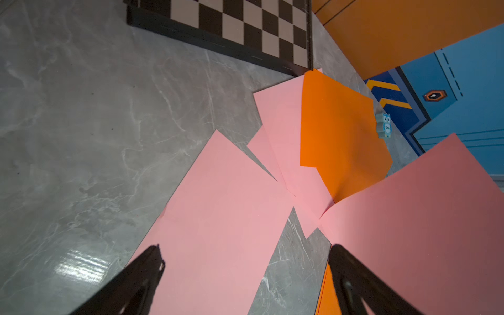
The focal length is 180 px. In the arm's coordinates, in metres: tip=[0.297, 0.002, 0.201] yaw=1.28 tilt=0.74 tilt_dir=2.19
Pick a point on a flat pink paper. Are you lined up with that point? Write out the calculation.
Flat pink paper: at (218, 217)
Going straight down, the gripper lands at: (183, 203)
Offset right in the picture ≈ 0.054 m
Offset up in the picture ≈ -0.026 m
Picture right, in the arm's axes = (cos(yaw), sin(yaw)) = (cos(1.28), sin(1.28)) = (0.287, 0.958)
Picture up, in the arm's axes = (-sin(yaw), cos(yaw)) = (-0.958, 0.287)
Move = offset right × picture right + offset up × picture up = 0.054 × (0.287, 0.958) + (-0.026) × (-0.958, 0.287) = (0.040, 0.044) m
Goal = tip + move = (0.297, 0.002) + (0.040, 0.044) = (0.337, 0.046) m
Distance to move = √(0.040² + 0.044²) = 0.059 m
Lined up (within 0.02 m)? 0.059 ≥ 0.02, so no
